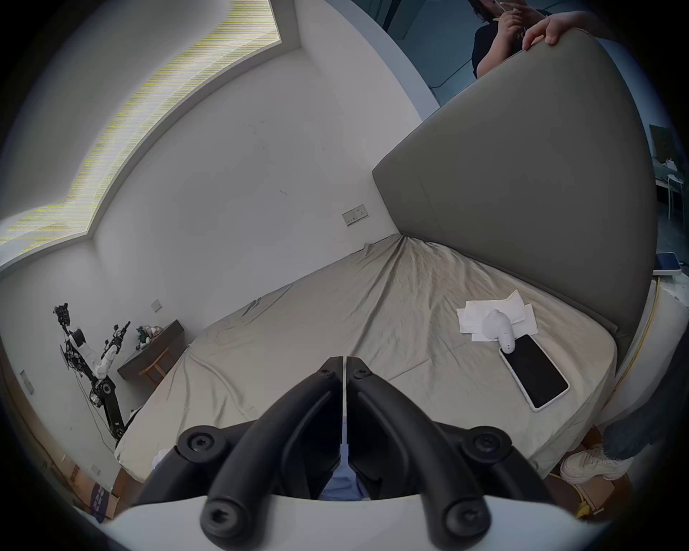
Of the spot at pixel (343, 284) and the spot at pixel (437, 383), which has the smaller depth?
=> The spot at pixel (437, 383).
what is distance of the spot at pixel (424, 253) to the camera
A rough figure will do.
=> 91 centimetres.
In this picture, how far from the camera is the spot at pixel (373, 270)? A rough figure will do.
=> 103 centimetres.
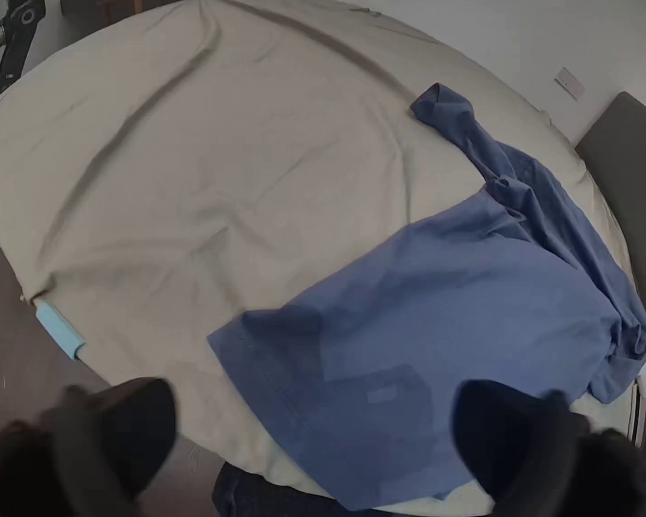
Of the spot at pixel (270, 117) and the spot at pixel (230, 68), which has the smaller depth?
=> The spot at pixel (270, 117).
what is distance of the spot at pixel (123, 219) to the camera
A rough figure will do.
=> 15 centimetres.
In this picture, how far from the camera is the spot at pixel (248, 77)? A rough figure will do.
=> 26 centimetres.
